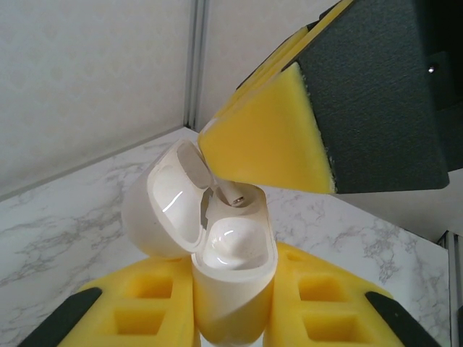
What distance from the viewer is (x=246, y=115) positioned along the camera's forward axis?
2.95 inches

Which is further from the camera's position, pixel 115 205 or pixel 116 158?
pixel 116 158

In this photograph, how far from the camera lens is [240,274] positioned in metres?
0.062

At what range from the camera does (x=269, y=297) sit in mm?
65

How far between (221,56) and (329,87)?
0.755 m

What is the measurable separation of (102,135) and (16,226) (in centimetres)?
27.4

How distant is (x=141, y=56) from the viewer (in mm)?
650

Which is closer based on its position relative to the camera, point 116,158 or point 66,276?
point 66,276

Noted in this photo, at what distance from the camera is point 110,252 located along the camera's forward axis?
1.431 ft

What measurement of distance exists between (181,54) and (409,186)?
30.36 inches

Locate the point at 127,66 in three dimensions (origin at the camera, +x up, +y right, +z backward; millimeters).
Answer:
(239, -230, -627)

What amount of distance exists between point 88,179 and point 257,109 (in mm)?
584

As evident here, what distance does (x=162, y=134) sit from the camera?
80.8 centimetres

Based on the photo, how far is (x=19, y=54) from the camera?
0.449 meters

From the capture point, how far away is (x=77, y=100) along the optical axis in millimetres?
565

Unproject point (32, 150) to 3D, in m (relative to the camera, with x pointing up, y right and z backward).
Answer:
(0.044, -0.378, -0.535)

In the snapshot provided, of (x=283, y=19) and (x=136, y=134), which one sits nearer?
(x=283, y=19)
